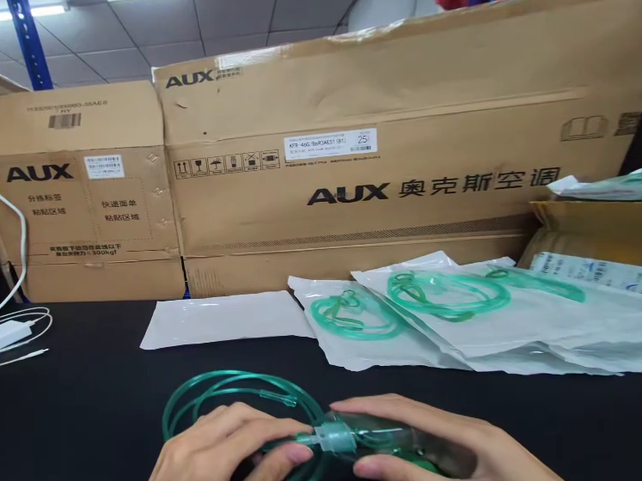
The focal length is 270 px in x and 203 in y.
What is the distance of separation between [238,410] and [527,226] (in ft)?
2.108

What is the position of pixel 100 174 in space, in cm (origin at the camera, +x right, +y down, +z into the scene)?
(-36.8, -15.6, 37.9)

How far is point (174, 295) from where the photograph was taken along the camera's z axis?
478 mm

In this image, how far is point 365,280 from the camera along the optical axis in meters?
0.544

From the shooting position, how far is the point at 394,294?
1.654 ft

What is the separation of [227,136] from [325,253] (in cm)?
32.7

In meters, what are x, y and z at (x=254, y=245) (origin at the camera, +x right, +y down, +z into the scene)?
(-0.112, 0.012, 0.470)

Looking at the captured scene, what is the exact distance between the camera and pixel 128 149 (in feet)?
1.275

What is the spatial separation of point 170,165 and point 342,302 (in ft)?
1.406

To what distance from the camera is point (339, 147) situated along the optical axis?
48.5 centimetres

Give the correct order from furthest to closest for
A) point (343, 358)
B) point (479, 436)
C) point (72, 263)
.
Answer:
point (72, 263), point (343, 358), point (479, 436)

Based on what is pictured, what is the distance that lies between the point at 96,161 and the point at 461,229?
661 mm

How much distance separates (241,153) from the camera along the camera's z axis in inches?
17.58

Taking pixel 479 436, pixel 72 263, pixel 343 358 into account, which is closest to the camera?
pixel 479 436

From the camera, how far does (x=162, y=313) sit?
393 millimetres

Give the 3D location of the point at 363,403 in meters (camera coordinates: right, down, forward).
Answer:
(0.029, 0.159, 0.217)

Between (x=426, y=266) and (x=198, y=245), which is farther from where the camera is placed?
(x=426, y=266)

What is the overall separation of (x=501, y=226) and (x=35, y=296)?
91.4cm

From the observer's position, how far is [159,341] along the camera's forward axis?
30.5 cm

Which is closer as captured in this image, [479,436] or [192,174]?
[479,436]

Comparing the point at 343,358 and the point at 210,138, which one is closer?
the point at 343,358

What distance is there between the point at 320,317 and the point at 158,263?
316 mm

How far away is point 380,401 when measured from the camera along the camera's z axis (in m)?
0.218
